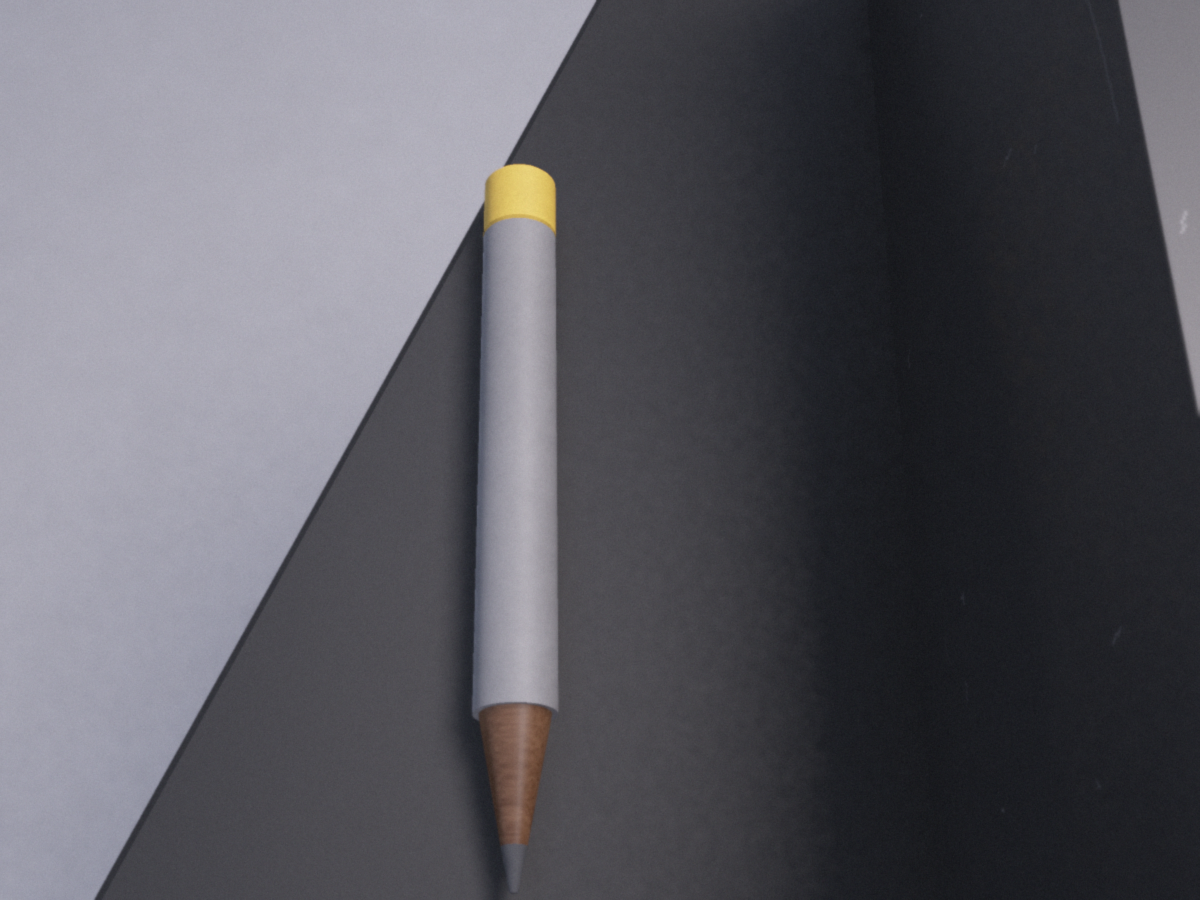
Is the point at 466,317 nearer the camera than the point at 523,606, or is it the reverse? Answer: the point at 523,606
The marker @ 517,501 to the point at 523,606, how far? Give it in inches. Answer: about 0.8 in
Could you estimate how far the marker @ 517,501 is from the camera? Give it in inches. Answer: about 9.8 in
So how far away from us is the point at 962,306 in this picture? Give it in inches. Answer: about 9.1 in
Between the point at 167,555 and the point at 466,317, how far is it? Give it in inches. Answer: about 32.2 in
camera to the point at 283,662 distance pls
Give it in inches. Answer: about 9.8 in
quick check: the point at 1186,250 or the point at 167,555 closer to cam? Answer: the point at 1186,250
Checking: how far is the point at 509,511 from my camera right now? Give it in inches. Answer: about 9.7 in
